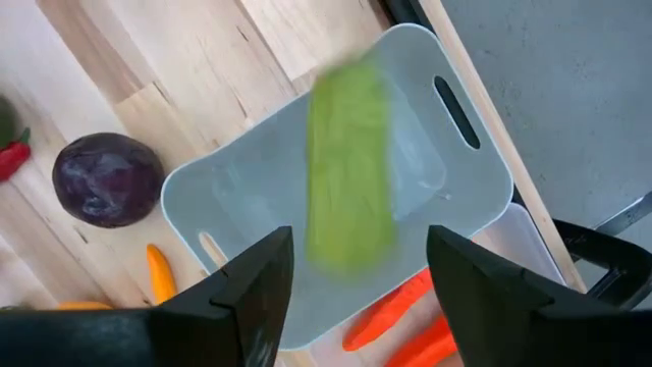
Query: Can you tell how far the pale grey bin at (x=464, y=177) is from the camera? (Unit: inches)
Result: about 10.1 inches
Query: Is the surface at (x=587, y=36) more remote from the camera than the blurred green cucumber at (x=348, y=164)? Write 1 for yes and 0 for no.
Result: 1
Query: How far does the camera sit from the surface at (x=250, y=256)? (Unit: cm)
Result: about 8.2 centimetres
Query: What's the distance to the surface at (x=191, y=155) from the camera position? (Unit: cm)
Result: about 27.0 centimetres
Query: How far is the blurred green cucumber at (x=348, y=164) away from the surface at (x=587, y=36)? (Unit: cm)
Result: about 131.6 centimetres
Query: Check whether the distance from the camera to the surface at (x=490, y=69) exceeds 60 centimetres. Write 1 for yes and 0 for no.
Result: 1
